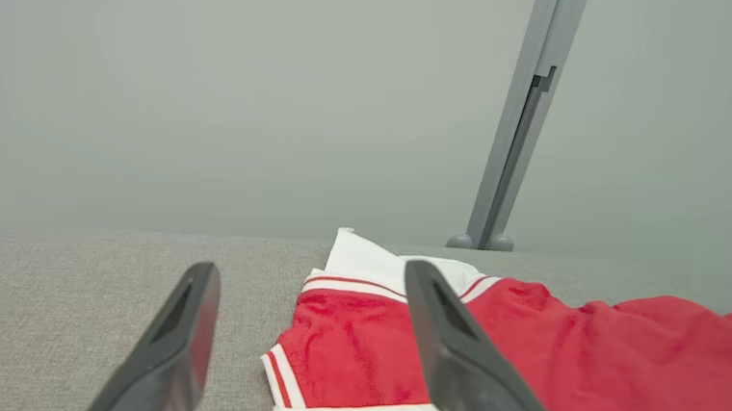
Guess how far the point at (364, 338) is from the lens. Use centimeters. Around 28.0 centimeters.
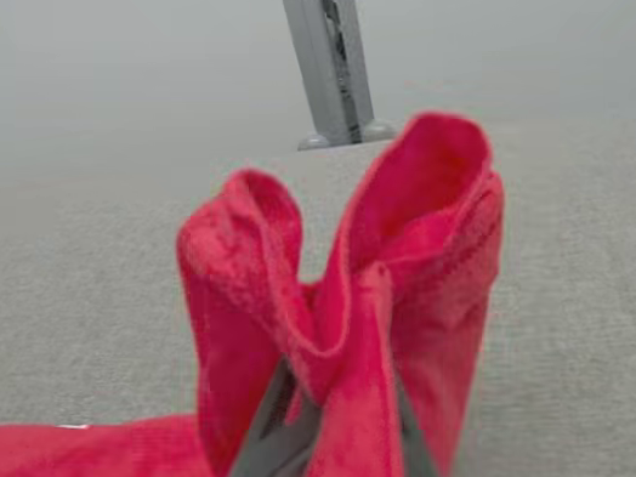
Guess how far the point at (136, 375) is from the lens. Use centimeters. Around 22.9 centimeters.
